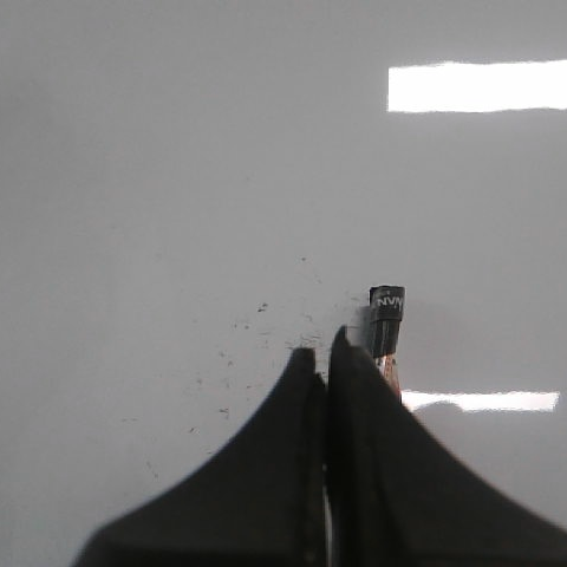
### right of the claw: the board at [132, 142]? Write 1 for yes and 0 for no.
0

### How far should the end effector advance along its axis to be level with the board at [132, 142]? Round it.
31 cm

